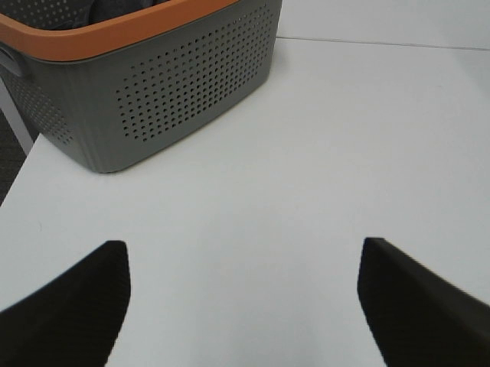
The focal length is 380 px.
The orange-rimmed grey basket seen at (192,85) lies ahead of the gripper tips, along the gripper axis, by 36 centimeters.
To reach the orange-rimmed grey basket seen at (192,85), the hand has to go left.
